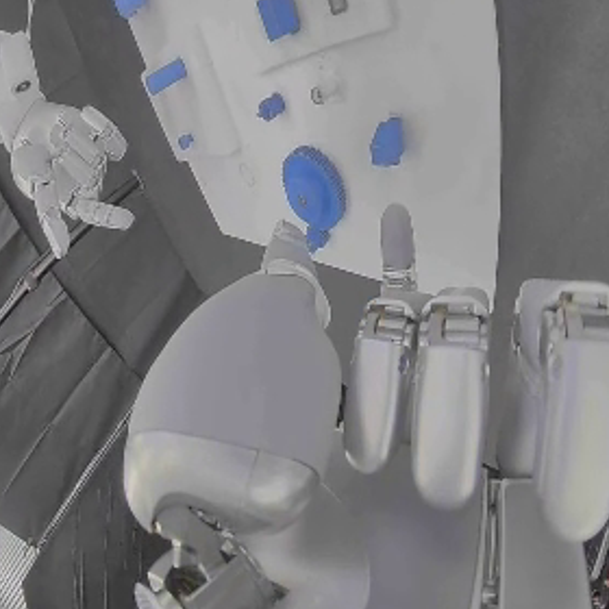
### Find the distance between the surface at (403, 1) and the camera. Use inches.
4.2 inches

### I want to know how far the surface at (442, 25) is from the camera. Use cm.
10.3 centimeters

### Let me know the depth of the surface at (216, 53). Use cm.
21.2 centimeters

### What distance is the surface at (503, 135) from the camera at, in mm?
122 millimeters

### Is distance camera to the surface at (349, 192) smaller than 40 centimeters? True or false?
True

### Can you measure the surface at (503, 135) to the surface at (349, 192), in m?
0.117 meters

